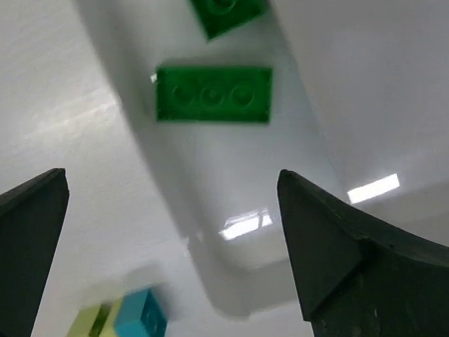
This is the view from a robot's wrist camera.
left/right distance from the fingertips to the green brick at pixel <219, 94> right: 2.3 cm
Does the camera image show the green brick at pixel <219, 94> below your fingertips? no
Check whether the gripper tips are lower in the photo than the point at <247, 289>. no
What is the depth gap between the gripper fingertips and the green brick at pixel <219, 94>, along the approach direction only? around 7.4 cm
